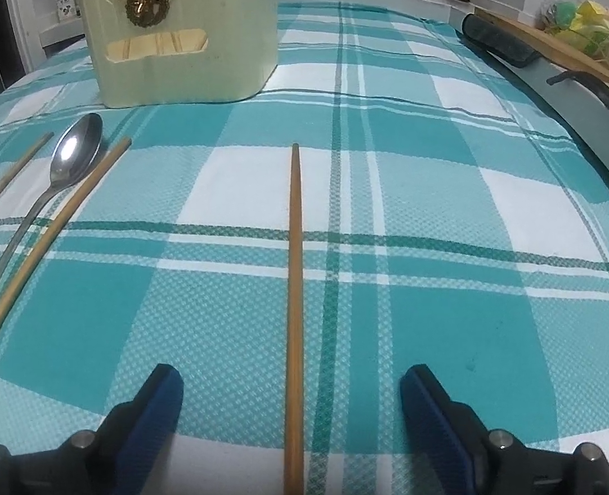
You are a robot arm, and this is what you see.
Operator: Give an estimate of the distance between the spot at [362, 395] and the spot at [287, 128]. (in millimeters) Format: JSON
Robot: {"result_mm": 182}
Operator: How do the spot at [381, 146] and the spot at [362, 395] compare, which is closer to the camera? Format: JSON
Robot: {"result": "spot at [362, 395]"}
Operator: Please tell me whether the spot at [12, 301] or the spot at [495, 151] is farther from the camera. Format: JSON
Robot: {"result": "spot at [495, 151]"}
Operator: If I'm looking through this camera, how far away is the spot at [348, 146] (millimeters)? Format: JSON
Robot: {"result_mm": 216}
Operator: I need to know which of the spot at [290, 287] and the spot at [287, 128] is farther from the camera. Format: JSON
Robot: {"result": "spot at [287, 128]"}
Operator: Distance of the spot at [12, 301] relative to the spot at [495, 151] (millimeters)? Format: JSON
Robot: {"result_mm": 324}
